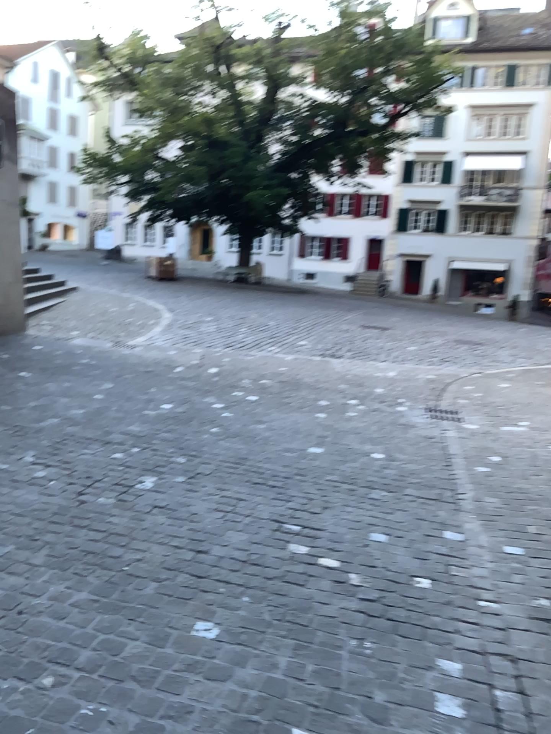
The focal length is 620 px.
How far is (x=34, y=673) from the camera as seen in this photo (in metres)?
1.97

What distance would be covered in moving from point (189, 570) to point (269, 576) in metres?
0.35

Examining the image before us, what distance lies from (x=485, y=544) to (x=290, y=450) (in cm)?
162

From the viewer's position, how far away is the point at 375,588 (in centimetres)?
273

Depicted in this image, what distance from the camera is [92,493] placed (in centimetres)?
345

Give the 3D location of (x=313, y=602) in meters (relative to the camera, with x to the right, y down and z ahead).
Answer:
(0.16, 1.01, 2.56)

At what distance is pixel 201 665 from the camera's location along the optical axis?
2.09 metres

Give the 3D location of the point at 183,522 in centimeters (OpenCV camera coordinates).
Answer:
(-47, 84, 319)

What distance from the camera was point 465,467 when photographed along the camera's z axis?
15.0ft

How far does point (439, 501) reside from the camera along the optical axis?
3.85m

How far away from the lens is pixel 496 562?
3.10 metres

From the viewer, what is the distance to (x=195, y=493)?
3598mm

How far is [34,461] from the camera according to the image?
12.7 ft

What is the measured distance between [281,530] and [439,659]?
3.68ft

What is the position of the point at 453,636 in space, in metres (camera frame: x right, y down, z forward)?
(0.70, 1.09, 2.42)

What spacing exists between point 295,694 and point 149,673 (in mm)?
481

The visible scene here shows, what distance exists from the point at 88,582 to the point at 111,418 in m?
2.41
